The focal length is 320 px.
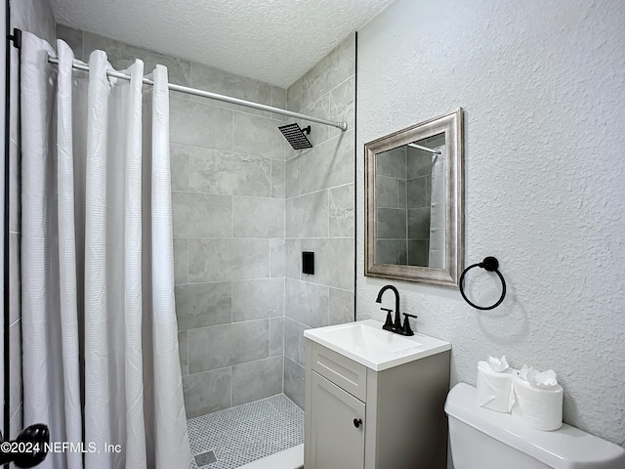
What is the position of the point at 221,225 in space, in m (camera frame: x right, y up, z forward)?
(-0.64, 0.06, 2.21)

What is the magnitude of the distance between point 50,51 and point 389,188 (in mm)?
1565

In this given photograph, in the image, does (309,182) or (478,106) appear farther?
(309,182)

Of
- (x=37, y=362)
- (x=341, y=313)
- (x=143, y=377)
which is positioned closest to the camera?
(x=37, y=362)

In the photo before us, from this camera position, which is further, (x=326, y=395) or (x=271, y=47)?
(x=271, y=47)

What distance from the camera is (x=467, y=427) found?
1029 mm

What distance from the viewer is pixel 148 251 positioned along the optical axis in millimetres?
1519

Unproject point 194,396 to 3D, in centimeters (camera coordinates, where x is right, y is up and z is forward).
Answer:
(-79, -108, 212)

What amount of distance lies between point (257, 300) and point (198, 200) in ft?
2.71

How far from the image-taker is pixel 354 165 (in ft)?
5.94

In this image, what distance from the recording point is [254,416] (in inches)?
85.0

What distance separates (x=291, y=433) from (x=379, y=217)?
1.44 meters

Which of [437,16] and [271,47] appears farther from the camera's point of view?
[271,47]

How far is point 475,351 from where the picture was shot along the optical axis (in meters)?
1.21

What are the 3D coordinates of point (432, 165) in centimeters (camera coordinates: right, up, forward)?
(52, 30, 138)

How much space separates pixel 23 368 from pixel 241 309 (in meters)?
1.24

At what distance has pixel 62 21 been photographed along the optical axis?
1.77 m

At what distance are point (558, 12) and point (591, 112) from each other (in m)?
0.35

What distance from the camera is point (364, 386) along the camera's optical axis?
45.2 inches

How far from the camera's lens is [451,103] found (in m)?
1.31

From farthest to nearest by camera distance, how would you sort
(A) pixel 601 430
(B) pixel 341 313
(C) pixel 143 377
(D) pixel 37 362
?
1. (B) pixel 341 313
2. (C) pixel 143 377
3. (D) pixel 37 362
4. (A) pixel 601 430

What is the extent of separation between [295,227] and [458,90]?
54.3 inches

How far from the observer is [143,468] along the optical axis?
1.32 m
